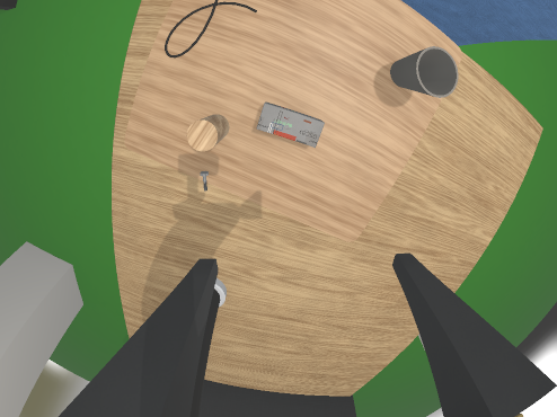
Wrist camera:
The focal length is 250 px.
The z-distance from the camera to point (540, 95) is thirty-five inches.
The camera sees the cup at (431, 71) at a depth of eleven inches.
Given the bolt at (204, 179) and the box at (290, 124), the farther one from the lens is the bolt.
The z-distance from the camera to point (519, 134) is fourteen inches.
